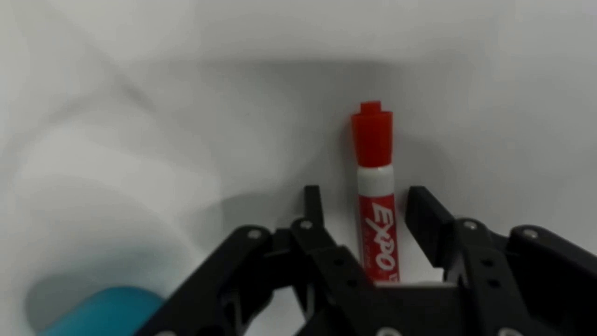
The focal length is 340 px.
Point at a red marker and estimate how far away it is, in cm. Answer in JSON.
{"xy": [371, 120], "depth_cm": 14.3}
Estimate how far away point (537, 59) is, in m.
0.152
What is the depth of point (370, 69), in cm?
15.4
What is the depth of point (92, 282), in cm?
18.1
